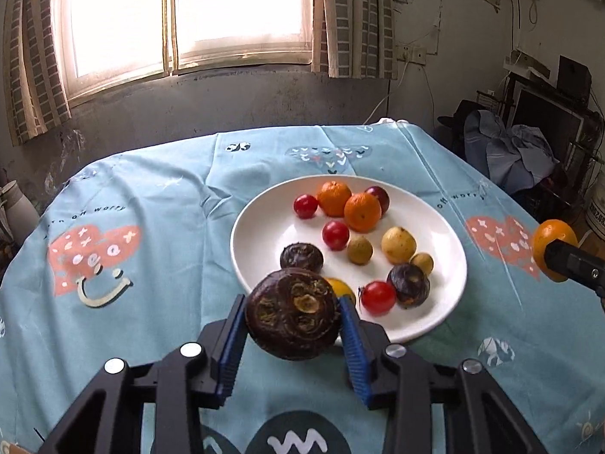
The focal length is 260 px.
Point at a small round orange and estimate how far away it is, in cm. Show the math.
Position in the image: (362, 211)
Endpoints: (347, 201), (377, 222)
Span in pixels = sqrt((377 - 347)**2 + (222 - 201)**2) = 37 px
Physical span ~ 4.3 cm
Distance = focal length * physical span / span in pixels = 260 * 4.3 / 37 = 30.2 cm
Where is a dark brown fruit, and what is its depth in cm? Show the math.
Position in the image: (293, 310)
Endpoints: (245, 314), (339, 314)
Span in pixels = 339 - 245 = 94 px
Physical span ~ 3.9 cm
Distance = focal length * physical span / span in pixels = 260 * 3.9 / 94 = 10.8 cm
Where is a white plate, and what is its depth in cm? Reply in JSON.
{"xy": [267, 225], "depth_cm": 31.0}
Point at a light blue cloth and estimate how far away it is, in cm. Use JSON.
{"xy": [293, 438], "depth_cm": 14.9}
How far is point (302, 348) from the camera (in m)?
0.100
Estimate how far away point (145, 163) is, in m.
0.476
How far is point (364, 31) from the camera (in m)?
0.702
